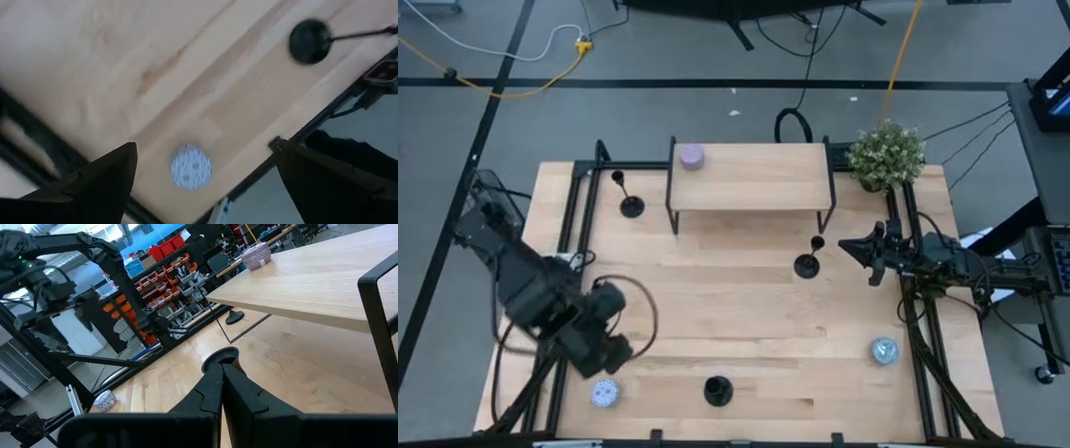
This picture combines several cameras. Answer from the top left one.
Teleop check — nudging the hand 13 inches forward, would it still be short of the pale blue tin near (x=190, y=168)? no
